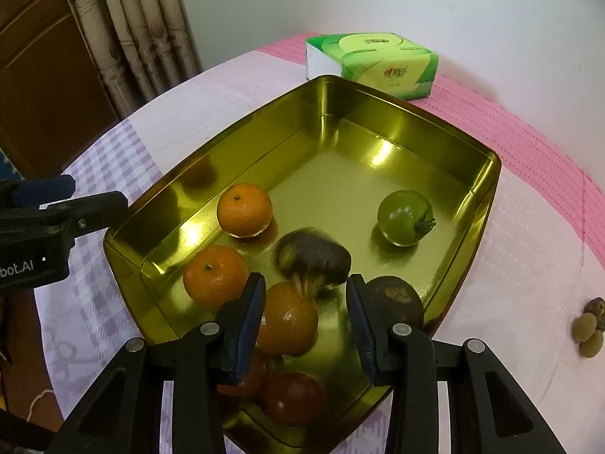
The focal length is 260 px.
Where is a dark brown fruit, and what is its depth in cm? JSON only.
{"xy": [314, 257], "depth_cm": 11.8}
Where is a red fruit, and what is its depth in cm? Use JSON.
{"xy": [295, 398], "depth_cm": 9.8}
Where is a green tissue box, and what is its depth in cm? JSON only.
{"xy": [370, 62], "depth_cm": 21.6}
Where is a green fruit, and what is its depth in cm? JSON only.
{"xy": [404, 217], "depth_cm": 14.8}
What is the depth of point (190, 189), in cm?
17.7
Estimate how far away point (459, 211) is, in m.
0.18
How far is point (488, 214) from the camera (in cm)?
12.0
